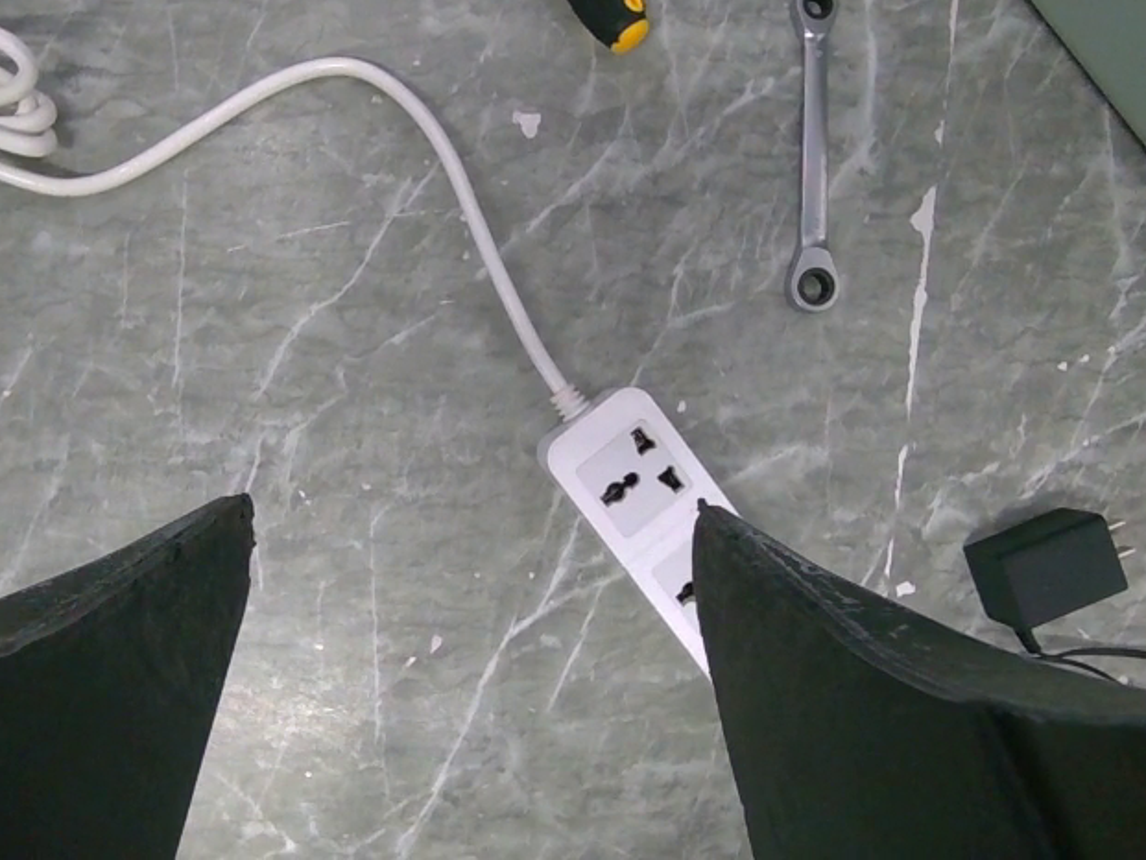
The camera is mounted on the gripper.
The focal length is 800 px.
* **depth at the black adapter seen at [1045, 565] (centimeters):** 32.4
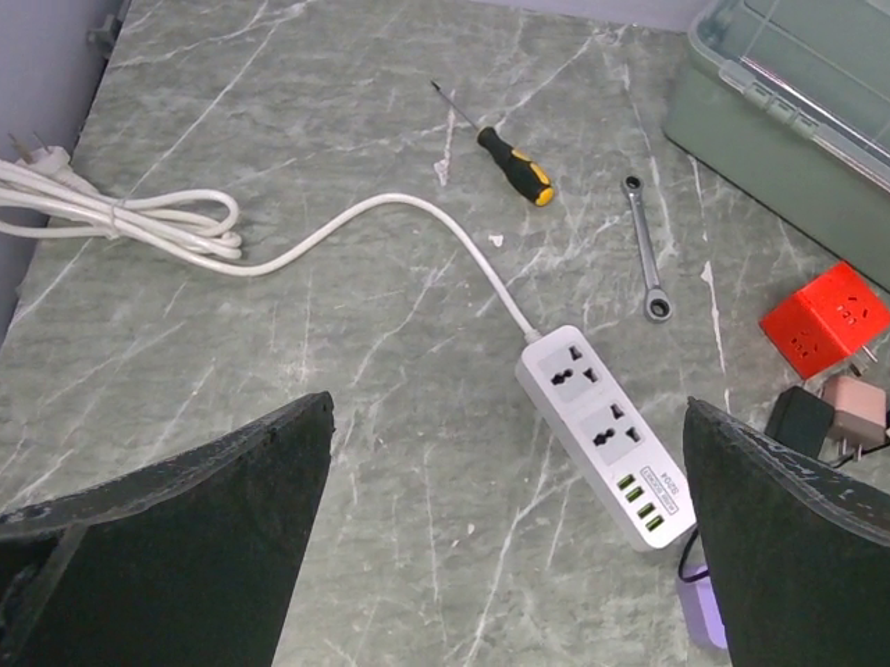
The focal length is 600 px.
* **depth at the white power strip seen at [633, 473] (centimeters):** 39.4
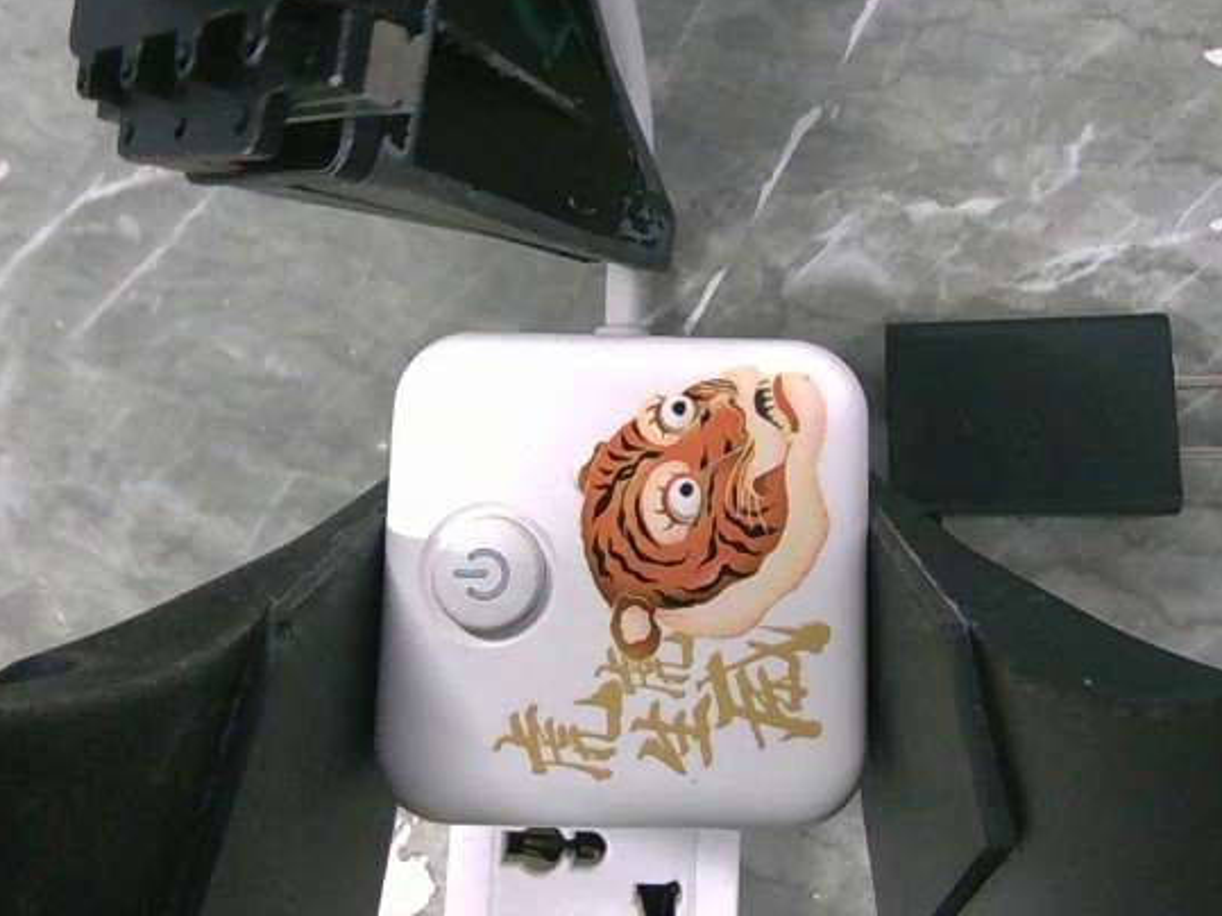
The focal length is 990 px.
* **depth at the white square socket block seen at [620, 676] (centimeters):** 10.9
